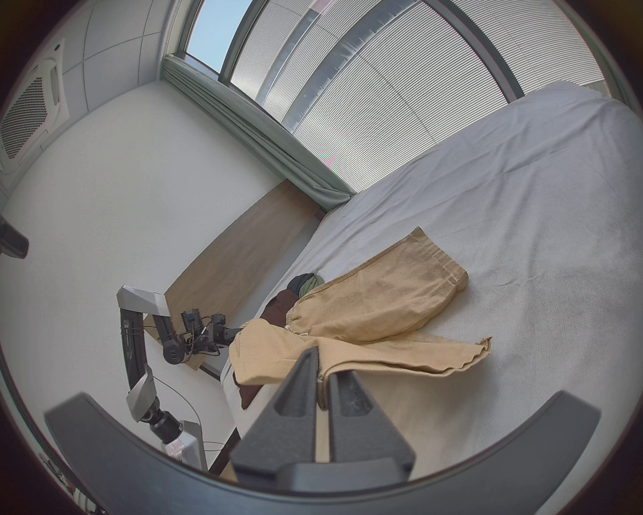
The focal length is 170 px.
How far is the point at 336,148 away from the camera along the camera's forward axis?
1.15 meters

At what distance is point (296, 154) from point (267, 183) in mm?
343

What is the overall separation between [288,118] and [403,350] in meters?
1.55

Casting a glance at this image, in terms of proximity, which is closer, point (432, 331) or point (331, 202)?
point (432, 331)

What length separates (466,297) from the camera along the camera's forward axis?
0.693ft

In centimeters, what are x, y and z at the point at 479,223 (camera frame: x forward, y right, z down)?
(27.0, 31.9, -7.1)

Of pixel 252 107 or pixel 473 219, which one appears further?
pixel 252 107

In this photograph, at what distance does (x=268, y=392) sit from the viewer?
0.39m

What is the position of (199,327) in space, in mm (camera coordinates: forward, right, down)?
(417, -350, 199)

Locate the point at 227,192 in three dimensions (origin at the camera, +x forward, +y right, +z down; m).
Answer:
(1.136, -0.687, -0.483)

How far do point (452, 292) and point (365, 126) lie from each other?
119.6cm

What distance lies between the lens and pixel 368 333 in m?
0.30

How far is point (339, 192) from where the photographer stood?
4.295ft

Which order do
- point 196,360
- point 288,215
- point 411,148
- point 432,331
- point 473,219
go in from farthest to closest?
point 288,215, point 411,148, point 196,360, point 473,219, point 432,331

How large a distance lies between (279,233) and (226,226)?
1.241 ft

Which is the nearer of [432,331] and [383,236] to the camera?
[432,331]

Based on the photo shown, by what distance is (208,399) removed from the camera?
2.291 feet

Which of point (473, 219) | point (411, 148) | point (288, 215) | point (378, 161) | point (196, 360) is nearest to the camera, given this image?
point (473, 219)

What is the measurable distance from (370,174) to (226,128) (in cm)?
138.0

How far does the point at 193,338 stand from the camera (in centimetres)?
39.2

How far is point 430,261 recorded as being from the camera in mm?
313

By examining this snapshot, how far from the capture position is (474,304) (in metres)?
0.19

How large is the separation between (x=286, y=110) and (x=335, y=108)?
1.316 feet
